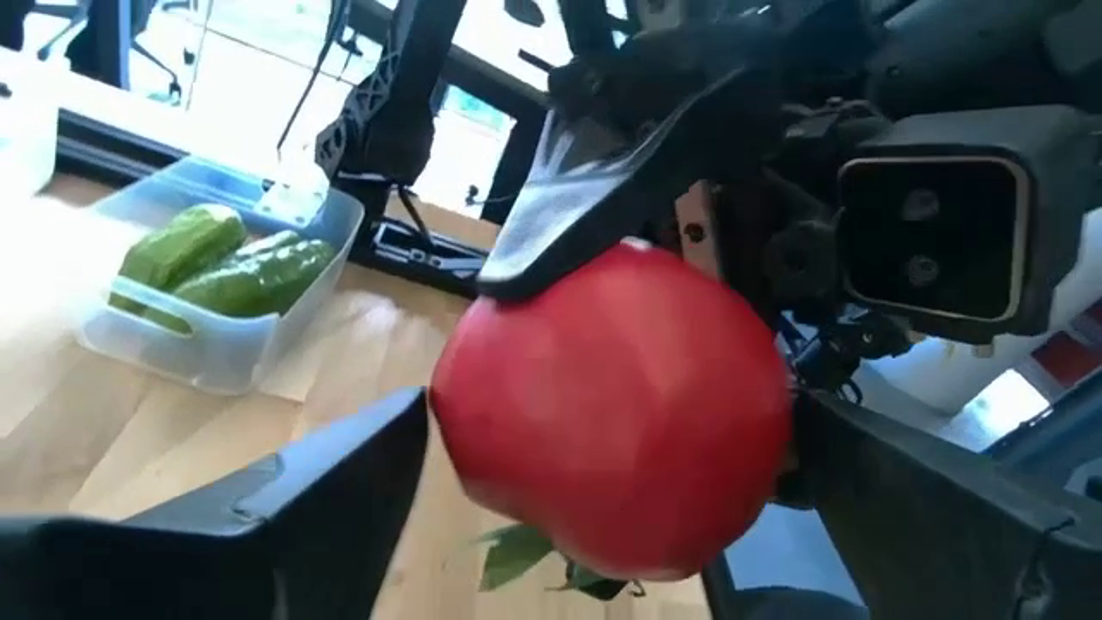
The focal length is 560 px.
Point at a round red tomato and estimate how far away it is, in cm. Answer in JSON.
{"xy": [610, 384], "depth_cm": 9.0}
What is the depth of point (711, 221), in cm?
15.0
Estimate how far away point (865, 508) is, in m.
0.083
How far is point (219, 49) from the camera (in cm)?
238.8
